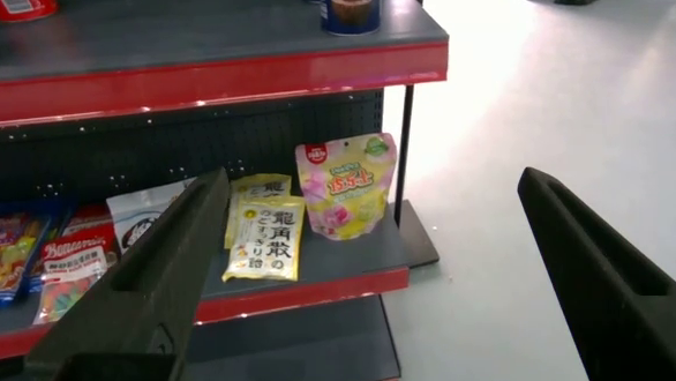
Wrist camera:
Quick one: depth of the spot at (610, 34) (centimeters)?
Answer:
Depth: 267.5 cm.
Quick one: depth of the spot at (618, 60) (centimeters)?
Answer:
Depth: 242.7 cm.
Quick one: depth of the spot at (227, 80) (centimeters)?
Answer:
Depth: 37.4 cm.
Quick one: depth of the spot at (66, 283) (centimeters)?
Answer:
Depth: 66.1 cm.
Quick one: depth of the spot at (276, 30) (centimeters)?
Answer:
Depth: 41.7 cm.
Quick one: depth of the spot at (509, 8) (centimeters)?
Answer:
Depth: 290.9 cm.
